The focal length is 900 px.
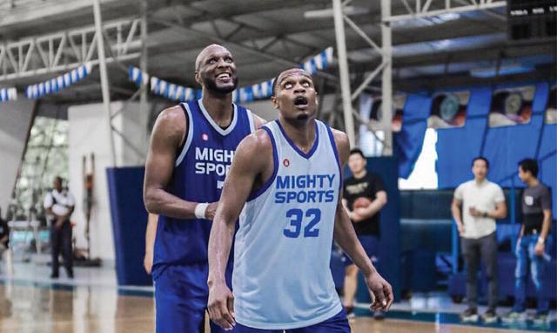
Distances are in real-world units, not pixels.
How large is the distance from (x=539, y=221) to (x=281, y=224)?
6.44 metres

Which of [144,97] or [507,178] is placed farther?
[507,178]

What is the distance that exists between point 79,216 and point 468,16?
9658 millimetres

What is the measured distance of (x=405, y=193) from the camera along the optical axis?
15461mm

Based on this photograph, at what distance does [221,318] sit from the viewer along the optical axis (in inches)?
124

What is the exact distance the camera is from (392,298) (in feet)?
12.0

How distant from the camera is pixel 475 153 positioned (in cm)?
1817

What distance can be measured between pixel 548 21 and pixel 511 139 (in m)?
9.11

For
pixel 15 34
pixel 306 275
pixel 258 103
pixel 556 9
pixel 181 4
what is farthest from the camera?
pixel 258 103

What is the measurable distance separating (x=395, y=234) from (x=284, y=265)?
7.50 metres

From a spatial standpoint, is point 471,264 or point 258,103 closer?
point 471,264

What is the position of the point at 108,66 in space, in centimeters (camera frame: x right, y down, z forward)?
(-341, -200, 1802)

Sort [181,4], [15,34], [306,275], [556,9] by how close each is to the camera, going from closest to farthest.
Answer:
[306,275] → [556,9] → [181,4] → [15,34]

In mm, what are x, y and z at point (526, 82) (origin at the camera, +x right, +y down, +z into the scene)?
(4948, -1678, 17953)

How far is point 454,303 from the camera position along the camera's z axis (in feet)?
37.0

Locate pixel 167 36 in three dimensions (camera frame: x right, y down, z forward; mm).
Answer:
(-2061, -2417, 16688)

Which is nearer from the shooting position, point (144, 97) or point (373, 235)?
point (373, 235)

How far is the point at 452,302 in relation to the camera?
11453mm

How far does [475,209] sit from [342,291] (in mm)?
3093

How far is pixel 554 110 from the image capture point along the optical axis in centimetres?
1755

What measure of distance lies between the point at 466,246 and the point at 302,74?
6.31 meters

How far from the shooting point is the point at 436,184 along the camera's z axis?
18.7 m

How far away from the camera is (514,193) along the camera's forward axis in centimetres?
1334
